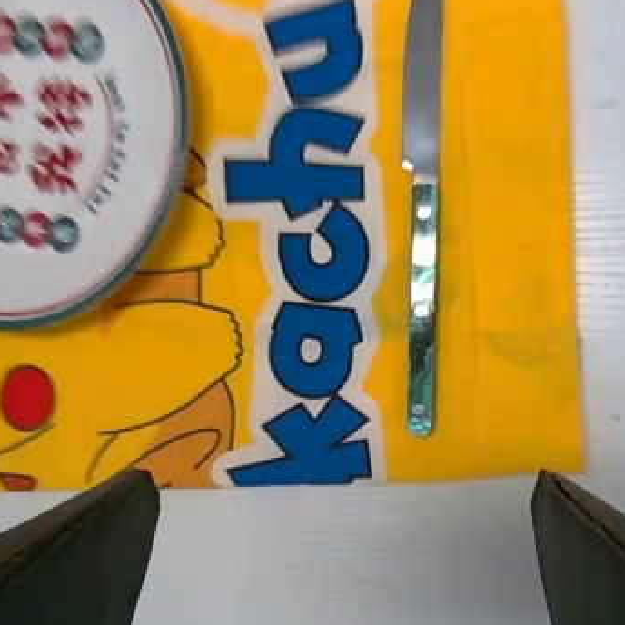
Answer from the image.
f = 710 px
Q: By how much, and which way, is the yellow Pikachu cloth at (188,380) off to the side of the gripper?
[A] left 89 mm [B] right 89 mm
A: A
Q: How far must I translate sideways so my jaws align with the knife?
[A] left 30 mm [B] right 30 mm
A: B
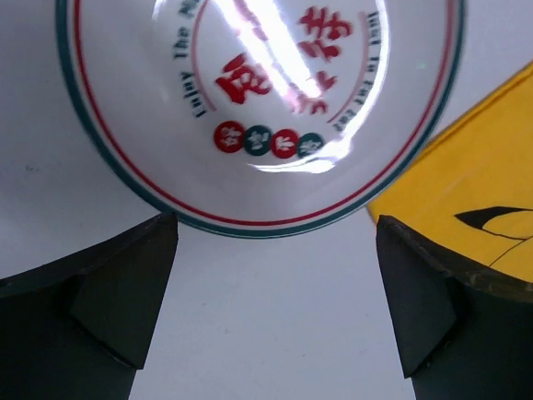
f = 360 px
Q: By how much, and which way, is the round plate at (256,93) off to the side of the gripper?
A: Left 12 mm.
Q: How far must I translate sideways so my jaws align with the yellow cloth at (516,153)?
[A] left 184 mm [B] right 184 mm
A: B
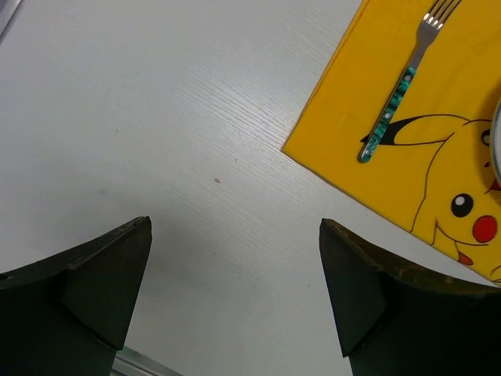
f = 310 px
Q: By how much, and which way, is the fork off to the side of the gripper?
[A] left 151 mm [B] right 151 mm
A: B
Q: How far must I translate sideways so my jaws align with the yellow Pikachu cloth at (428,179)?
[A] left 218 mm [B] right 218 mm
A: B
